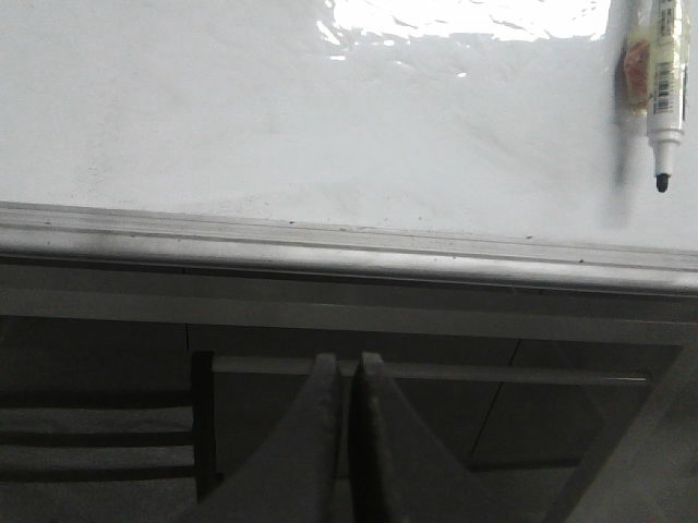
How far must the jaws travel forward to reach the level of the marker at (x=665, y=76)? -> 139 millimeters
Relative to where the hand is now, is the marker at (x=665, y=76) left or right? -> right
wrist view, fingers at the marker at (x=665, y=76), up or down? -> up
